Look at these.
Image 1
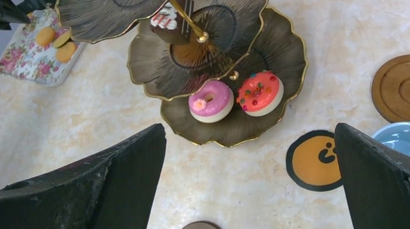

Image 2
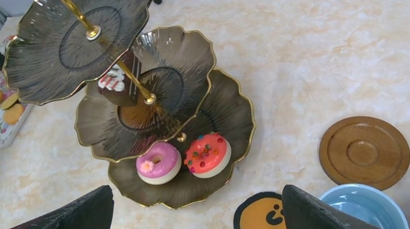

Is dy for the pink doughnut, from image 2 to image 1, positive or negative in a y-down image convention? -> Negative
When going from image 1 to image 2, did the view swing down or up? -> Up
